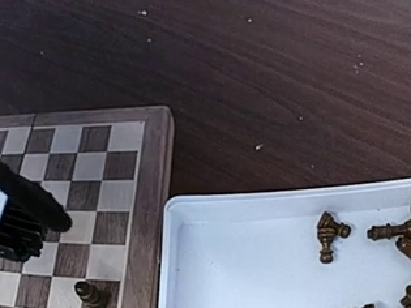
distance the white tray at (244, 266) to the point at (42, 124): 9.7 inches
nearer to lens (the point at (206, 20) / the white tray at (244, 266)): The white tray at (244, 266)
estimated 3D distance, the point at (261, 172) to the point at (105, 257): 6.2 inches
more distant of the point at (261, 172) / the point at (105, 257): The point at (261, 172)
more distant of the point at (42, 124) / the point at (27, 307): The point at (42, 124)
